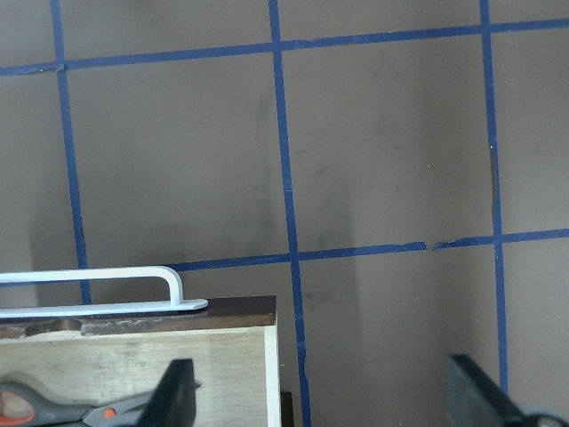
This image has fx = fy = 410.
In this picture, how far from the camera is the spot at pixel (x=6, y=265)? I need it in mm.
It's 474 mm away.
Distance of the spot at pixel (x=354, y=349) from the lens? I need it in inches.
Roughly 19.2 in from the viewpoint.
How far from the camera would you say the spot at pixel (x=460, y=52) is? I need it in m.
Roughly 0.466 m from the viewpoint.
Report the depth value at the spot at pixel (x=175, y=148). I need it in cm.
I'd say 46.8 cm.
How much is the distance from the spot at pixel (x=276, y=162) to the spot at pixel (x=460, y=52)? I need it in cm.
About 24.3 cm, straight-line.
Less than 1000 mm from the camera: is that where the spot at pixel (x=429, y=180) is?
yes
